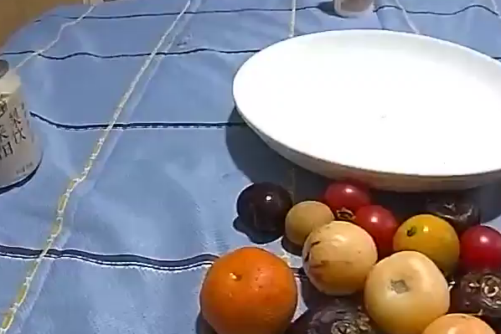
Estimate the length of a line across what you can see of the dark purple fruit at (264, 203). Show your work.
Real size ≈ 3.1 cm
Endpoints: (253, 231), (272, 183)
Size in pixels = √((272 - 253)² + (231 - 183)²) = 52 px
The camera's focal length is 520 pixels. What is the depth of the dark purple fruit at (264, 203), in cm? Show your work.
Distance = focal length × real size / size in pixels = 520 × 3.1 / 52 = 31.0 cm
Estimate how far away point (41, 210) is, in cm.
35.2
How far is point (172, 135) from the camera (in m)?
0.421
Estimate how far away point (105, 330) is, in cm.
26.3
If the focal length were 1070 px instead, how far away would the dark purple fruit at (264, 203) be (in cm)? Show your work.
Distance = focal length × real size / size in pixels = 1070 × 3.1 / 52 = 63.8 cm
